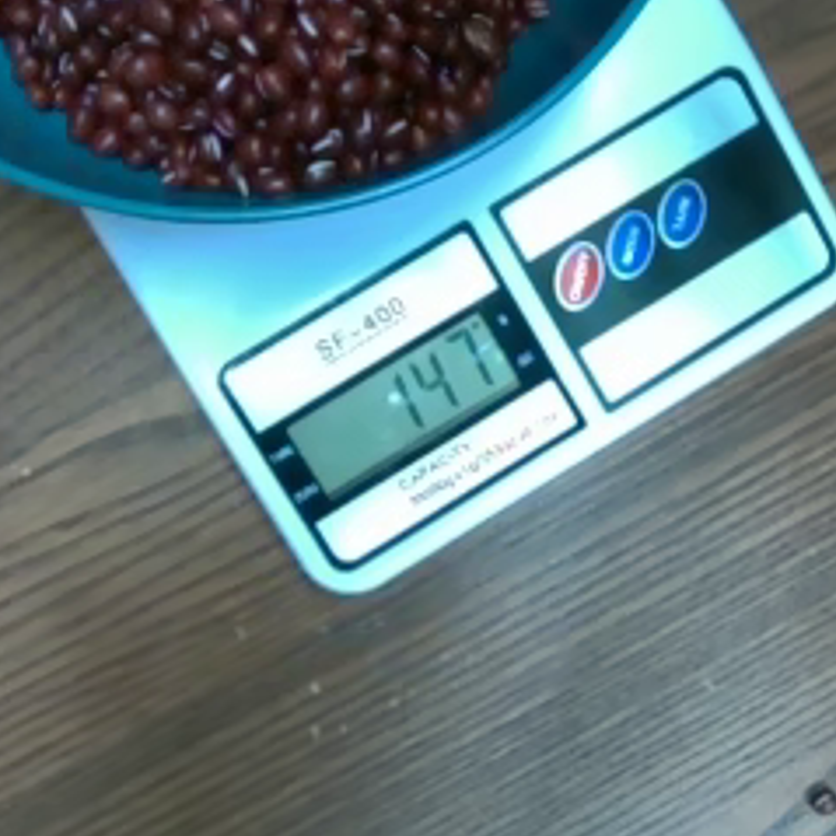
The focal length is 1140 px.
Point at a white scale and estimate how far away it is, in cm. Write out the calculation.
Pixel: (431, 341)
Edges: (206, 415), (764, 80)
Size in the image = √((764 - 206)² + (415 - 80)²) = 651 px
Actual size ≈ 15.2 cm
Distance from the camera = focal length × actual size / size in the image = 1140 × 15.2 / 651 = 26.6 cm
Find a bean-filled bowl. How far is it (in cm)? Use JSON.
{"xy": [215, 5], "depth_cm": 21.6}
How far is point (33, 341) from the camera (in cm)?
27.6
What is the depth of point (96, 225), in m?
0.255
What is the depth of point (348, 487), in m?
0.265
